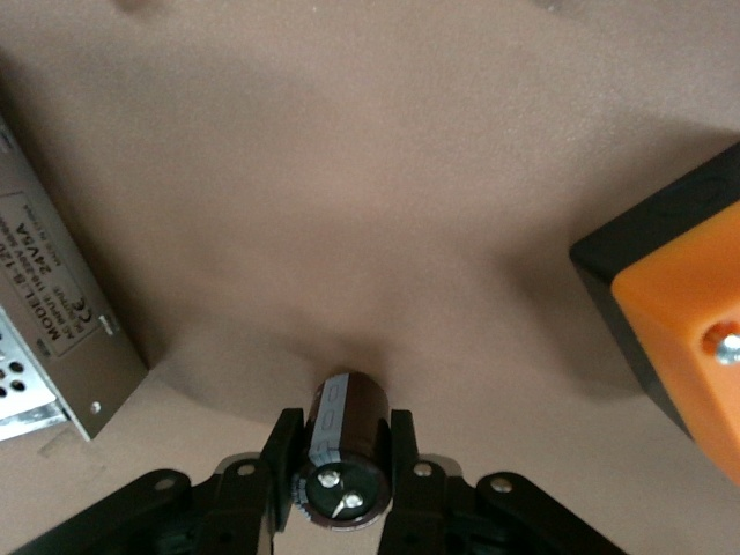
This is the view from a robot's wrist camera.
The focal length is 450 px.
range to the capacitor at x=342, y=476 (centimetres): 12.8
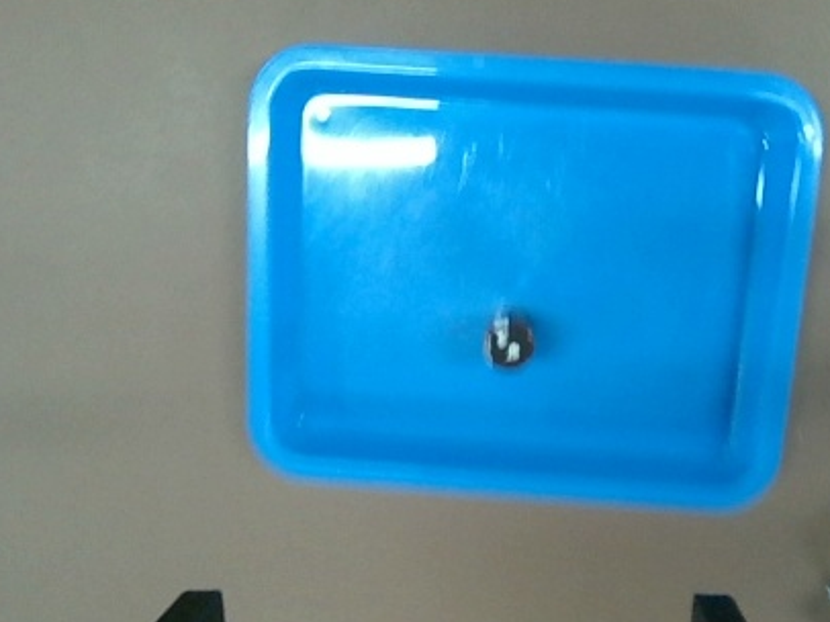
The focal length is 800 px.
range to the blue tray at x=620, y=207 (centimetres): 49.3
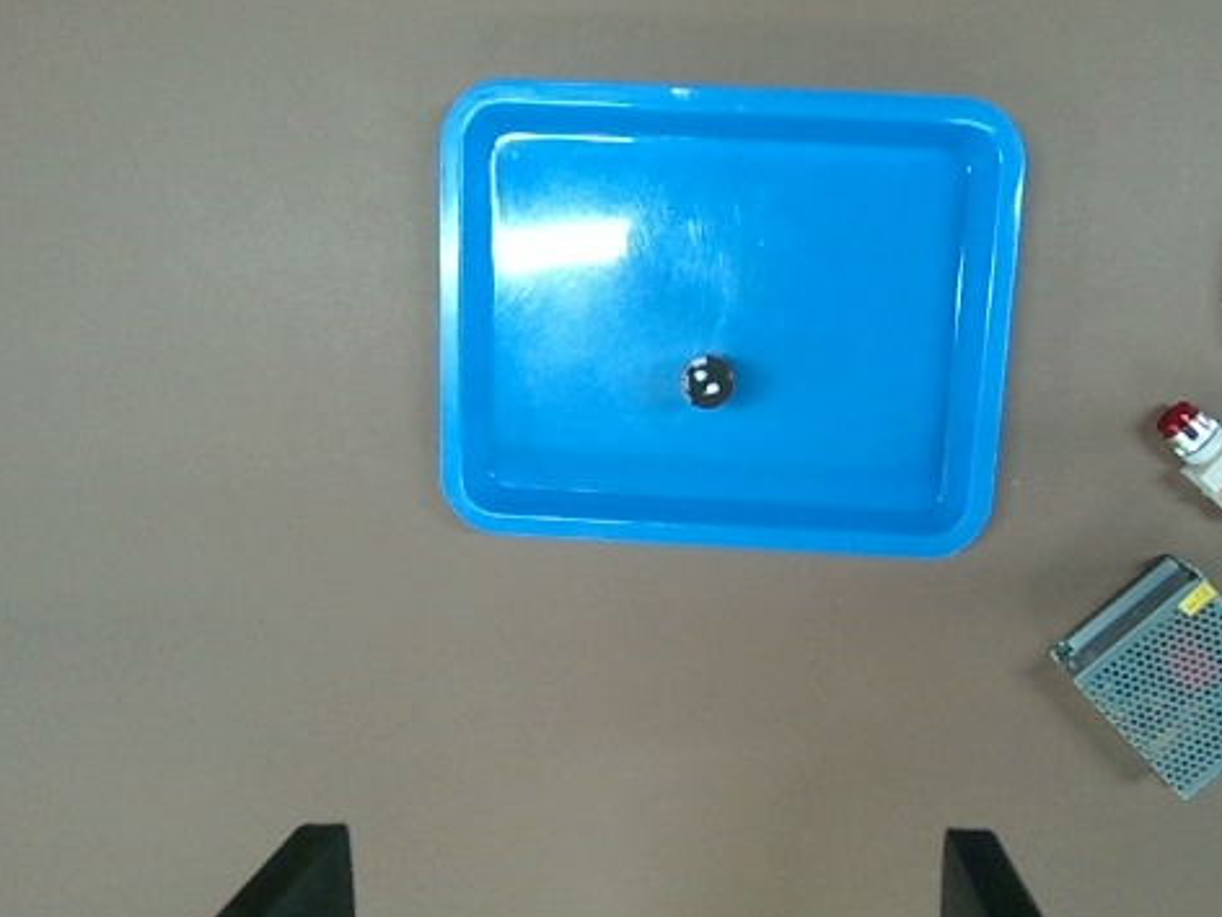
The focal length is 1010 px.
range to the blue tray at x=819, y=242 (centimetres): 60.3
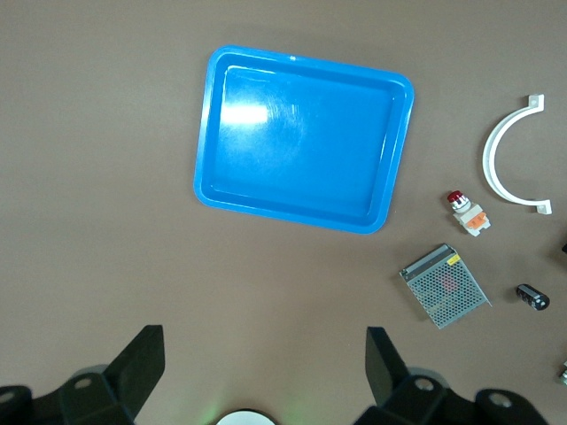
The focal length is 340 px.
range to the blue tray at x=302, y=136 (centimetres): 58.9
